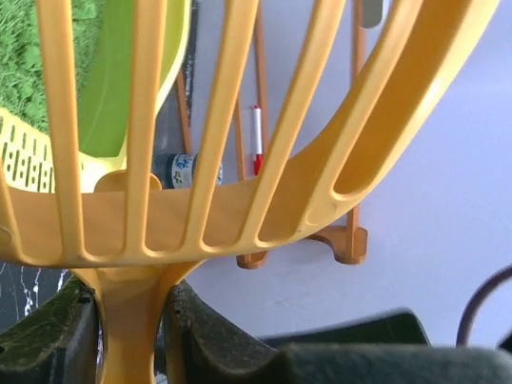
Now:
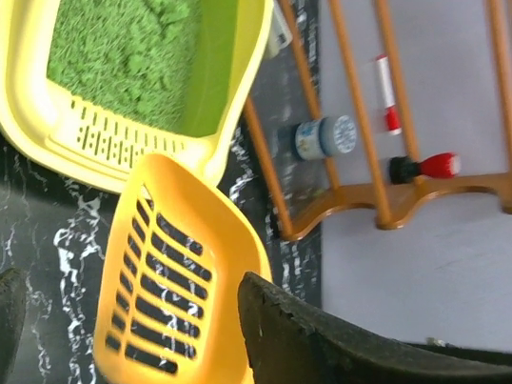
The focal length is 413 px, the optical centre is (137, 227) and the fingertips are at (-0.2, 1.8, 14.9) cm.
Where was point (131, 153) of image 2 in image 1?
[28, 168]
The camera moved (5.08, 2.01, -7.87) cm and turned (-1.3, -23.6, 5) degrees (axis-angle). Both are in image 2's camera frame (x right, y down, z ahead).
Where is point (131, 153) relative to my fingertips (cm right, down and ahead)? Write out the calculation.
Same point in image 1: (28, 168)
Lens distortion: small
Without the rotation = (28, 168) rotated by (1.3, 23.6, -5) degrees = (196, 162)
Parallax in x = 196 − 131 = 65 px
Pixels from centre = 196 − 137 = 59 px
Depth = (focal length × move right − pixels from centre × move ahead) / parallax = (413 × 5.08 − 59 × (-7.87)) / 65 = (2098.04 − (-464.33)) / 65 = 2562.37 / 65 = 39.4 cm
Right of the camera = (x − centre x) × depth / focal length = (131 − 137) × 39.4 / 413 = -0.6 cm
Down from the camera = (y − centre y) × depth / focal length = (153 − 227) × 39.4 / 413 = -7.1 cm
Offset = (right, down, depth) − fingertips = (-0.6, -7.1, 39.4) − (-0.2, 1.8, 14.9) = (-0.4, -8.9, 24.5) cm
Would the fingertips close on that exact spot? no
